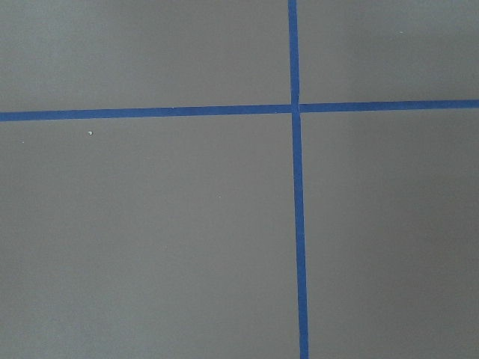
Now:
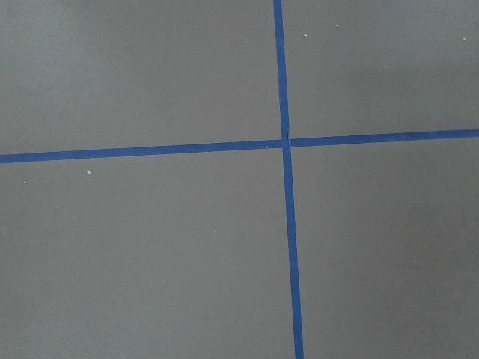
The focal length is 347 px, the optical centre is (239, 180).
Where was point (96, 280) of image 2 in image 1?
[96, 244]
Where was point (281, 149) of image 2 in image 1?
[290, 114]
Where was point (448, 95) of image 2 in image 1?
[465, 63]
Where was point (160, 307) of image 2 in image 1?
[161, 274]
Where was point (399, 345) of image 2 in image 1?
[405, 319]
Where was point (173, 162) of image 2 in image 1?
[177, 125]
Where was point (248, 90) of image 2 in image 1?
[257, 52]
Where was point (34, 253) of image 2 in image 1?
[31, 216]
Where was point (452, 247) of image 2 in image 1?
[463, 220]
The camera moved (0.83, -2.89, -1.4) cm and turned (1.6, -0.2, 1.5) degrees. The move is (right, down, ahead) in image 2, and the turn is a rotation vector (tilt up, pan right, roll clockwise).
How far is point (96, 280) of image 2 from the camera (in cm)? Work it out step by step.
Same point in image 1: (96, 244)
Lens distortion: small
With the camera's turn undone = (96, 244) rotated by (-1.6, 0.2, -1.5) degrees = (98, 258)
Shift in y = 258 - 280 = -22 px
Pixels from centre = 258 - 180 = 78 px
Depth = (focal length * move down - pixels from centre * move ahead) / shift = (347 * (-2.89) - 78 * (-1.4)) / (-22) = (-1002.83 - (-109.2)) / (-22) = -893.63 / (-22) = 40.6 cm
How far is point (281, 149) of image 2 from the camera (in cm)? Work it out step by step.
Same point in image 1: (290, 114)
Lens distortion: small
With the camera's turn undone = (290, 114) rotated by (-1.6, 0.2, -1.5) degrees = (289, 123)
Shift in y = 123 - 149 = -26 px
Pixels from centre = 123 - 180 = -57 px
Depth = (focal length * move down - pixels from centre * move ahead) / shift = (347 * (-2.89) - (-57) * (-1.4)) / (-26) = (-1002.83 - 79.8) / (-26) = -1082.63 / (-26) = 41.6 cm
